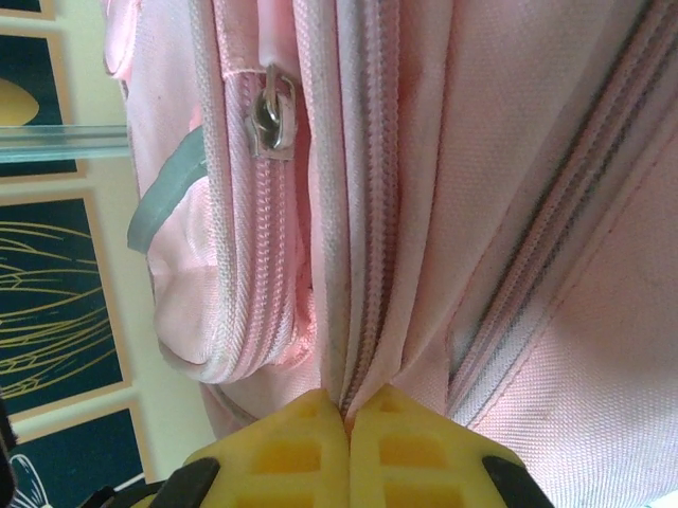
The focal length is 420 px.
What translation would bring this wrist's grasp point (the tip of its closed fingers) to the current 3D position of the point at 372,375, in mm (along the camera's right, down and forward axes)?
(5, -11, -9)

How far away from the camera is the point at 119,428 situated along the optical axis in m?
0.648

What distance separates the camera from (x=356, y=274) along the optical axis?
79 mm

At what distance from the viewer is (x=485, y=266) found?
0.295 ft

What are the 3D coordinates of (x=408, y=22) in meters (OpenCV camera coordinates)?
(0.012, -0.040, 0.070)

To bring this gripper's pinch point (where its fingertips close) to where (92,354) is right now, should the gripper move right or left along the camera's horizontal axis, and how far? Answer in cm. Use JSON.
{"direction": "left", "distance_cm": 38.7}

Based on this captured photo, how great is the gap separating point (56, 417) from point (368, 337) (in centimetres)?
71.7

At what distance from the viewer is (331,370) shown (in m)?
0.086

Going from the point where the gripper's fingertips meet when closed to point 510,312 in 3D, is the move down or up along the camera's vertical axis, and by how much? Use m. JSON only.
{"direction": "up", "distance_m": 0.022}

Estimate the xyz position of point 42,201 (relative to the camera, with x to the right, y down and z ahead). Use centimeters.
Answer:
(-46.6, -9.0, 65.3)

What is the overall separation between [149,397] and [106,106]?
1.504ft

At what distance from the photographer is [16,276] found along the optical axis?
62.2cm

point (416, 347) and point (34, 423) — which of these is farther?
point (34, 423)

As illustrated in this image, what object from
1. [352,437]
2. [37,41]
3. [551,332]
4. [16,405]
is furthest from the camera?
[16,405]

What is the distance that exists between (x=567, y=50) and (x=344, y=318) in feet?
0.198

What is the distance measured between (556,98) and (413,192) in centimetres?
2.9

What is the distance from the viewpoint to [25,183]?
2.120ft

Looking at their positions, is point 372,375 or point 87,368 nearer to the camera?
point 372,375

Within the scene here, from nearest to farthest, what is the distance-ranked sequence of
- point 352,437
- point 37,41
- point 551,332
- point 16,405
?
1. point 352,437
2. point 551,332
3. point 37,41
4. point 16,405

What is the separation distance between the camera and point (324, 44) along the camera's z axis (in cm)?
6.6

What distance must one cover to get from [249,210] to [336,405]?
47mm

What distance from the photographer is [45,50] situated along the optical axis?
0.486 metres

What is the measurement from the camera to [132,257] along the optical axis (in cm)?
69.5

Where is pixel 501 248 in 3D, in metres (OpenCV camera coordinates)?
(0.034, -0.002, 0.087)

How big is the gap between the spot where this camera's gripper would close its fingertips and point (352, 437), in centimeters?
2.5

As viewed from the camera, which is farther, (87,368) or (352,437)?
(87,368)
